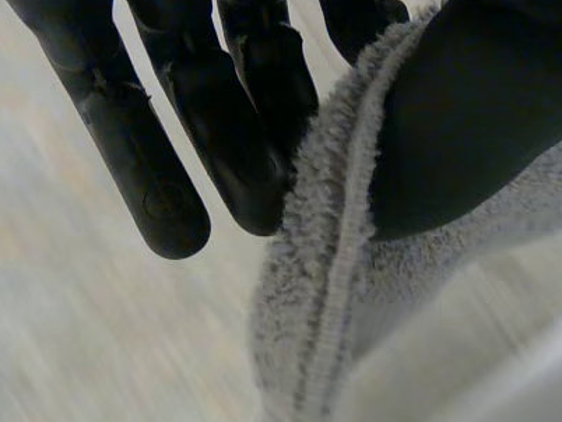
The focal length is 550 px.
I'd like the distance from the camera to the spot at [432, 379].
22.9in or so.

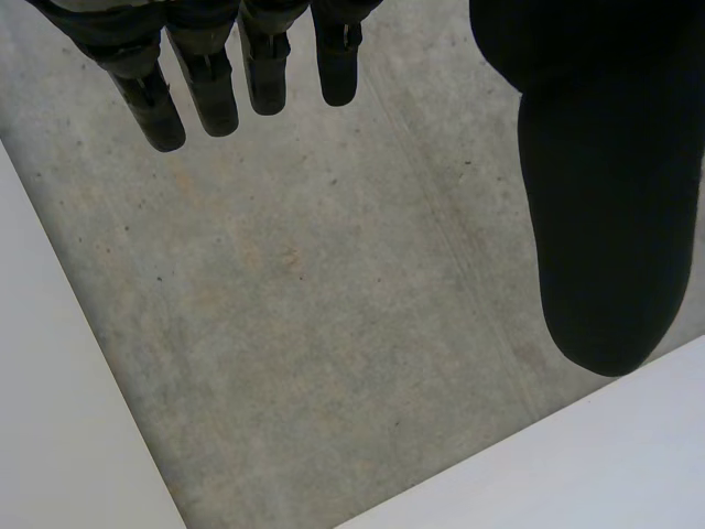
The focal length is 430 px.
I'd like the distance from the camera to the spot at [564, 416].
26.6in or so.

